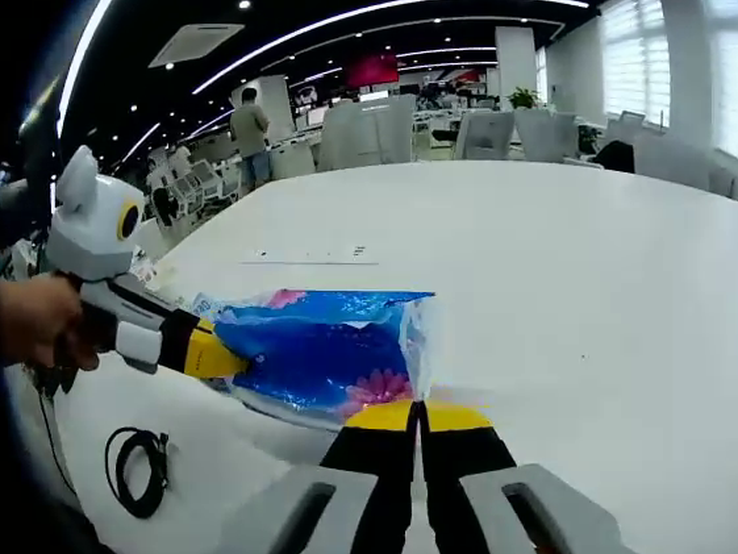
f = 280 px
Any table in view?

yes

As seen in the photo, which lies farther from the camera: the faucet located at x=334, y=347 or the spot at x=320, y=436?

not in frame

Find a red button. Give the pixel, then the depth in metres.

not in the image

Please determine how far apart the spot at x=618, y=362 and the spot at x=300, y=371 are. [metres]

about 0.29 meters

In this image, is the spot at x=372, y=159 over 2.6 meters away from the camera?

no

